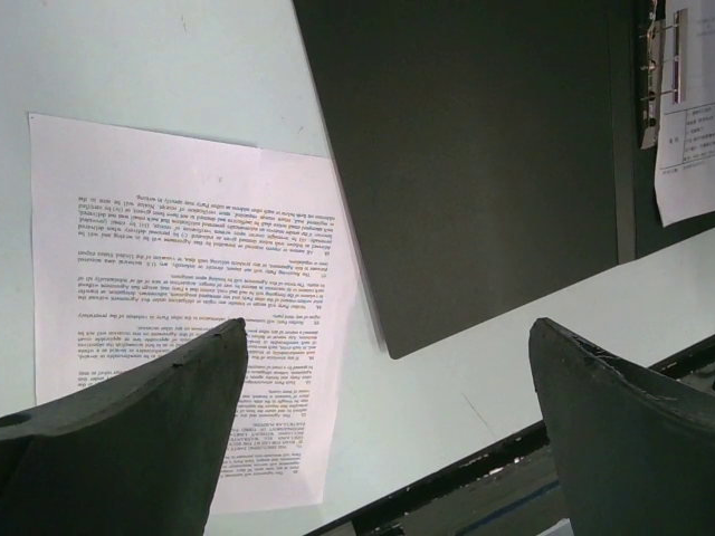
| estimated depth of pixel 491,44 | 33.7 cm |
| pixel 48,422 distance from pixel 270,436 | 34.0 cm |
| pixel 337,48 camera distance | 31.3 cm |
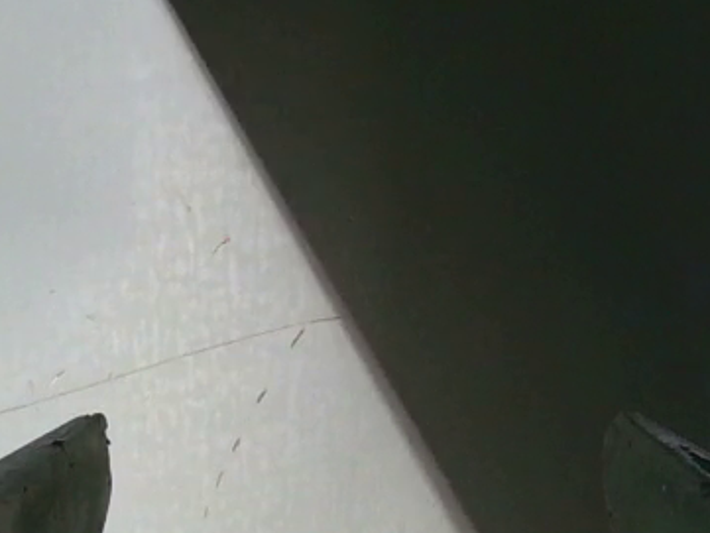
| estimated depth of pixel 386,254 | 24.9 cm |
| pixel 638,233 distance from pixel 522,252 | 5.9 cm |
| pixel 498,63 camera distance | 25.5 cm |
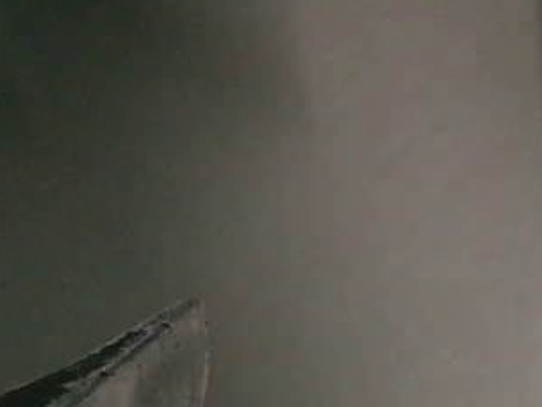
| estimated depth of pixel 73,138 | 19.9 cm |
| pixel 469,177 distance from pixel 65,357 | 12.8 cm |
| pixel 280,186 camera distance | 21.8 cm |
